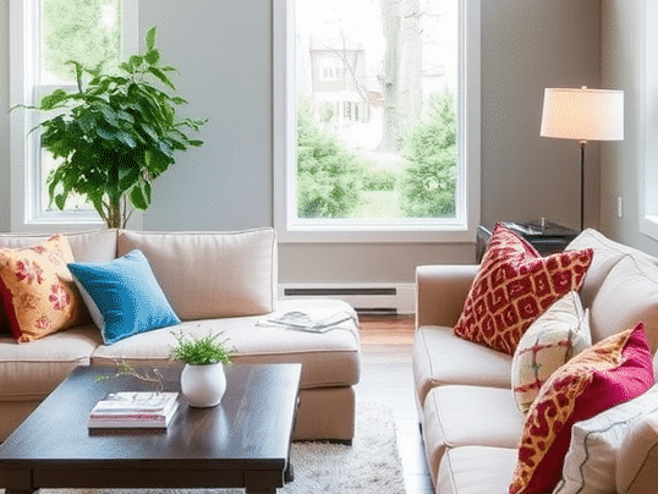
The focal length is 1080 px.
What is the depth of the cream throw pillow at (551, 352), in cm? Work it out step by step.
Edge pixels: (587, 310), (512, 391)
Real size ≈ 30.7 cm
Apparent size = sqrt((587 - 512)^2 + (391 - 310)^2) = 110 px
Distance from the camera = focal length * real size / apparent size = 1080 * 30.7 / 110 = 301.4 cm
